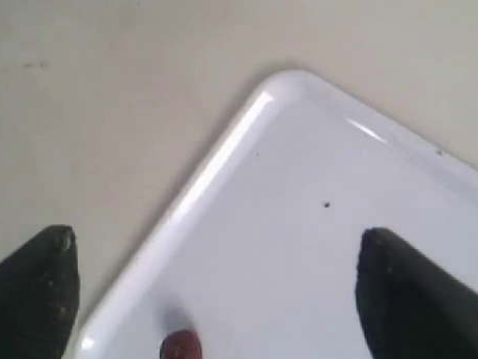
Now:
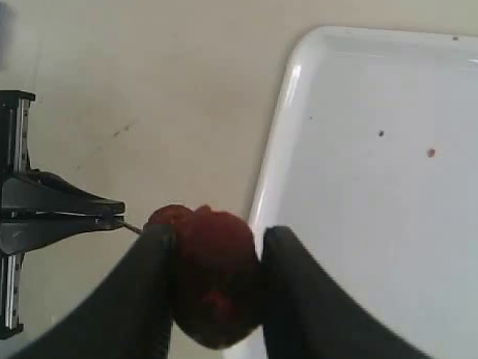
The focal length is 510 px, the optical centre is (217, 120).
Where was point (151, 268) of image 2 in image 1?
on the gripper
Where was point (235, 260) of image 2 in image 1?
moved
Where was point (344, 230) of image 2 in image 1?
[255, 284]
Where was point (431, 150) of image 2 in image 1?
hidden
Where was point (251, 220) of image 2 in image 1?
[158, 231]
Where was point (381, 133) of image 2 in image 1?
[327, 204]
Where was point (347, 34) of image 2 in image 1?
[330, 91]
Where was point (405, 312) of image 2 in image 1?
out of view
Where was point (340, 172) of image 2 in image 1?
[271, 225]
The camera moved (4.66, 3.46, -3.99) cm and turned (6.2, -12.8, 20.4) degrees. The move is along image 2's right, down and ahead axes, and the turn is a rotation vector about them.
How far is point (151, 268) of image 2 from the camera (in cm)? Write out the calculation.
Match in image 1: it moves with the camera, so can't triangulate
Estimated depth ≈ 9.4 cm
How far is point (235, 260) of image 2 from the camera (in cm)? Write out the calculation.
Match in image 1: it moved, so can't triangulate
Estimated depth ≈ 10.8 cm
